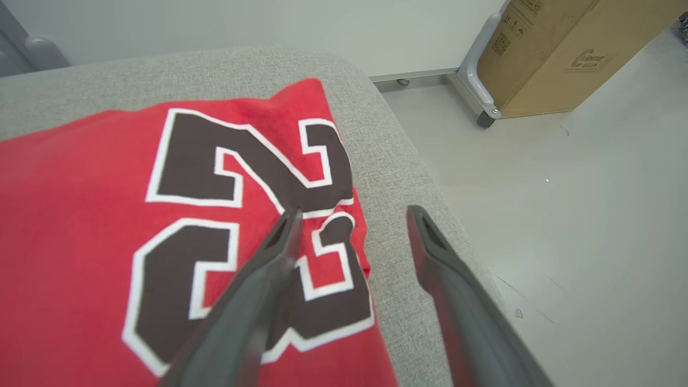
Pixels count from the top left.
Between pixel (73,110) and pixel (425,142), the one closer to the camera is pixel (73,110).
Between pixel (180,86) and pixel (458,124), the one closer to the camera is pixel (180,86).
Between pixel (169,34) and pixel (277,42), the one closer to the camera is pixel (169,34).
